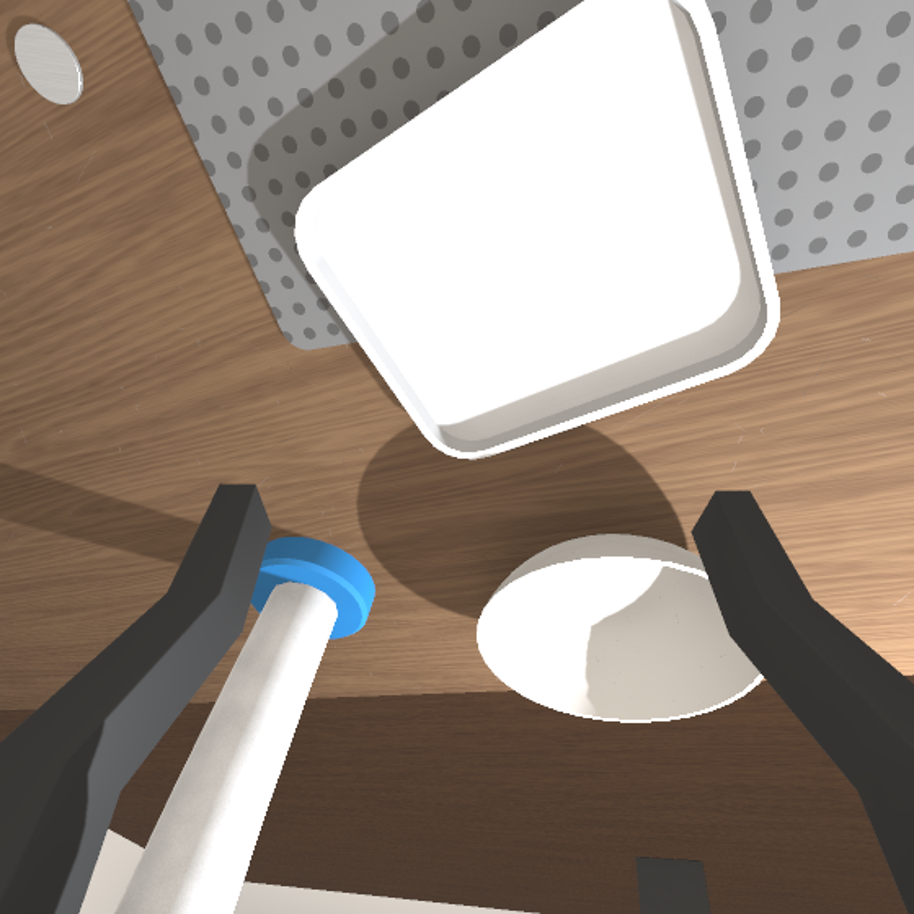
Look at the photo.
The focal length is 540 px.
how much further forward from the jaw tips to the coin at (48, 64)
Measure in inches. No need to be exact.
7 in.

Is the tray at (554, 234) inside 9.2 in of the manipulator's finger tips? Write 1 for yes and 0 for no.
1

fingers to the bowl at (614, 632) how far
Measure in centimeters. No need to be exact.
28 cm.

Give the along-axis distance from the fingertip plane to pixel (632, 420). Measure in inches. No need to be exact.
5 in.

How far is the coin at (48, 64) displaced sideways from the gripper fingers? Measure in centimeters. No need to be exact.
Left: 16 cm.

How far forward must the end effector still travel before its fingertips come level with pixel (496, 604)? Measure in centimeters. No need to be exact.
8 cm.

